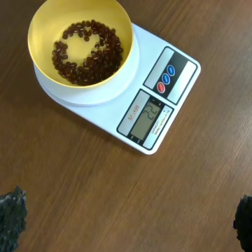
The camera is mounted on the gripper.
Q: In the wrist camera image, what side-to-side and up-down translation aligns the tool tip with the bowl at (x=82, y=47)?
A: About 68mm to the left and 34mm up.
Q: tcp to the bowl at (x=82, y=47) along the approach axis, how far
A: 242mm more.
